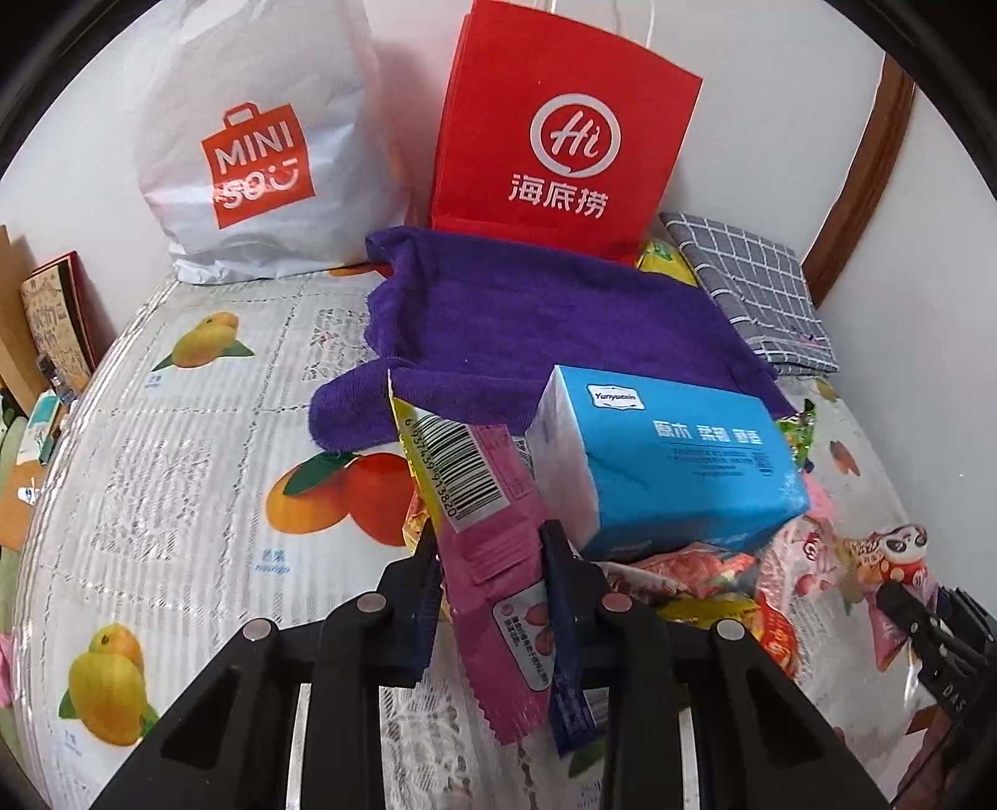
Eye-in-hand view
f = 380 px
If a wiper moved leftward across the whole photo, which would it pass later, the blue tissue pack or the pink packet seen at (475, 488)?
the pink packet
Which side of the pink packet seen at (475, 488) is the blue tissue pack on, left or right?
right
